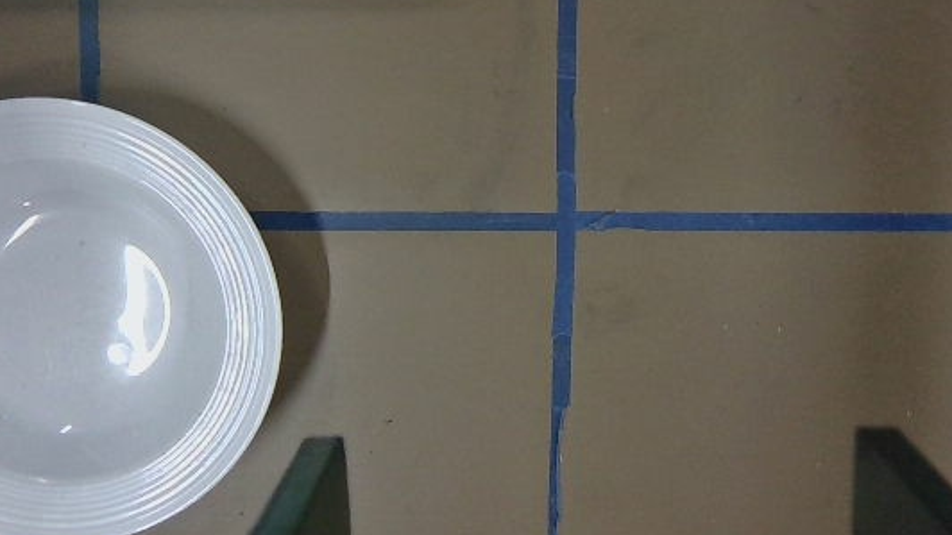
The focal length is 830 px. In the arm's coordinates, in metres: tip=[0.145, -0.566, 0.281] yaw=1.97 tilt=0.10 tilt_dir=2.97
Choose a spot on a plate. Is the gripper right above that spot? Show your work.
Plate: pixel (122, 324)
Spot straight below the gripper: (530, 244)
Gap right in the image ≈ -0.212 m
Gap up in the image ≈ -0.034 m
Image right, in the arm's axes = (cos(yaw), sin(yaw)) = (cos(1.97), sin(1.97)) = (-0.389, 0.921)
Image up, in the arm's axes = (-sin(yaw), cos(yaw)) = (-0.921, -0.389)
Move = gap right × image right + gap up × image up = -0.212 × (-0.389, 0.921) + (-0.034) × (-0.921, -0.389) = (0.114, -0.182) m
New position = tip + move = (0.145, -0.566) + (0.114, -0.182) = (0.259, -0.748) m
Distance to move = √(0.114² + (-0.182)²) = 0.215 m
Lined up (within 0.02 m)? 0.215 ≥ 0.02, so no
